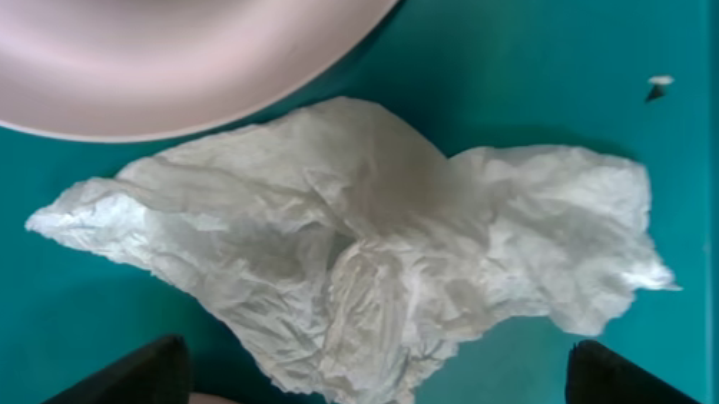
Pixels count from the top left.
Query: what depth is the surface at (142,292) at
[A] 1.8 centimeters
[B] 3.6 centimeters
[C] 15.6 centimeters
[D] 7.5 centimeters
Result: [C]
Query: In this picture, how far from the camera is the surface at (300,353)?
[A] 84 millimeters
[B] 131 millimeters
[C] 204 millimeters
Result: [B]
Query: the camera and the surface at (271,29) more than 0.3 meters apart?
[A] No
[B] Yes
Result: [A]
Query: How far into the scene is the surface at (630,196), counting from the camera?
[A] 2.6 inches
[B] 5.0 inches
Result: [B]
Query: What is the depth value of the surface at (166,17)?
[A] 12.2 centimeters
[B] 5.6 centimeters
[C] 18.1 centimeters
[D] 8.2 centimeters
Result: [A]
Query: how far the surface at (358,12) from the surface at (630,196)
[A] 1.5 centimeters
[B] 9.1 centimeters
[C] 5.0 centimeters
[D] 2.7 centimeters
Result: [B]
